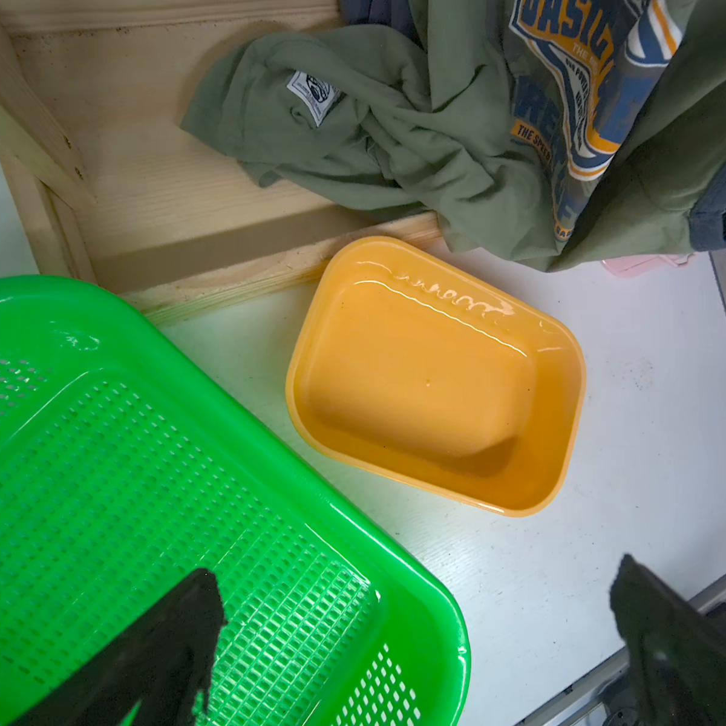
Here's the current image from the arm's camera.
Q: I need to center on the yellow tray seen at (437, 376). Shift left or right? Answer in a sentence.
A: Pretty sure it's right.
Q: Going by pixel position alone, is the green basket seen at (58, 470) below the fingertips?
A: Nope.
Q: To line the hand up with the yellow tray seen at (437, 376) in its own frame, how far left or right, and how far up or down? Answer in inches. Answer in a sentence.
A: You'd move 0.6 in right and 3.9 in down.
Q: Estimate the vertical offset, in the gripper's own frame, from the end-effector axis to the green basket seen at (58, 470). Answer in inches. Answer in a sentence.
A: You'd move 4.3 in down.
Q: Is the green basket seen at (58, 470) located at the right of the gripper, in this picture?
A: Nope.
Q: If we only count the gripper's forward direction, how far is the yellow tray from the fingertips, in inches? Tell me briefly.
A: 10.8 in ahead.
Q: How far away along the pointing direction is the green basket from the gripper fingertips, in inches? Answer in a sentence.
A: I'd say 6.4 in.
